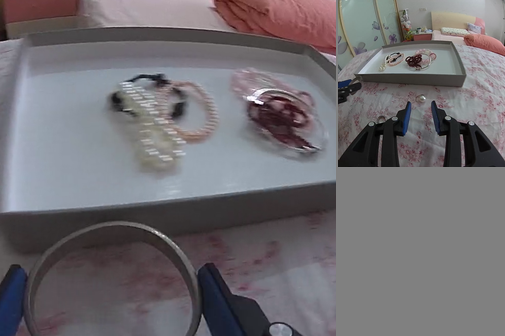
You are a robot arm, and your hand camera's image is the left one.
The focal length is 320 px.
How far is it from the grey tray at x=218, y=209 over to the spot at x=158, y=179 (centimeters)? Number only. 5.1
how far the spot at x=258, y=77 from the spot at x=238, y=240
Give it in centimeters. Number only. 18.3
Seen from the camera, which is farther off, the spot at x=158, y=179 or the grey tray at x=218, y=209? spot at x=158, y=179
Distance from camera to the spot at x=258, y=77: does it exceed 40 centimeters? Nope.
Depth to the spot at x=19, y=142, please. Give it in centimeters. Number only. 19.1
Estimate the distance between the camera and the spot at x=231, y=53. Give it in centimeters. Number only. 31.8
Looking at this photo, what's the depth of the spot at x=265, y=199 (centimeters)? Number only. 15.6
